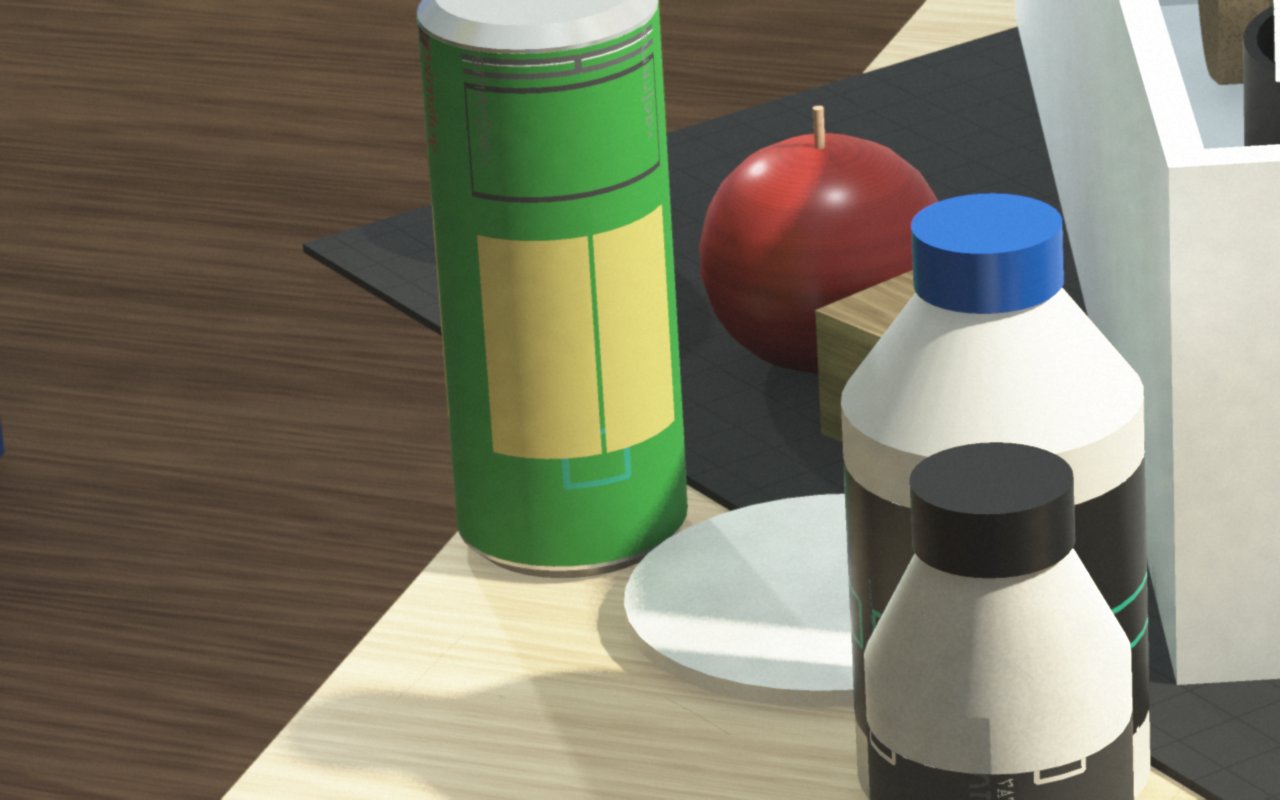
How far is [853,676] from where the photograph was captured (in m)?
1.115

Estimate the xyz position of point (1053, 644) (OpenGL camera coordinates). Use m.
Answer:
(0.075, -0.044, -0.982)

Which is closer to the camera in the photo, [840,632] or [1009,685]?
[1009,685]

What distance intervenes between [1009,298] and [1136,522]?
5.7 cm

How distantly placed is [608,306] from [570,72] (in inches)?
2.24

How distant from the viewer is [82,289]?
3.158 m

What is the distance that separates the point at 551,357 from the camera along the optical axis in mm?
1194

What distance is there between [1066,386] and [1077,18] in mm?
256

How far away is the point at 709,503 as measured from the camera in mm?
1253

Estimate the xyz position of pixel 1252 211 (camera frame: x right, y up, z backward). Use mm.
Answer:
(126, 39, -1109)

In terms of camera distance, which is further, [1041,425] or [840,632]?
[840,632]

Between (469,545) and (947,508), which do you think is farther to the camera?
(469,545)

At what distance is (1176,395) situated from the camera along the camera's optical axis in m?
1.126

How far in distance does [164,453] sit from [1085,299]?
1.657 m

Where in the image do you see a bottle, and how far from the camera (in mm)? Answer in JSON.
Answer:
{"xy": [997, 644], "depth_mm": 980}

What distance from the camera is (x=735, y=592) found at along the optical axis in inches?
47.12

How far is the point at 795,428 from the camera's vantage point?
128.1 cm

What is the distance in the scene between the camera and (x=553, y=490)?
47.57 inches
